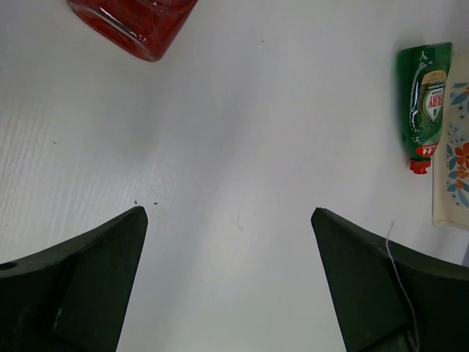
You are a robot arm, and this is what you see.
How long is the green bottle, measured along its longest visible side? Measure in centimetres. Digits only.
20.0
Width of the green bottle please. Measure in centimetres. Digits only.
6.4
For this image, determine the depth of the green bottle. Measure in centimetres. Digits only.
41.3
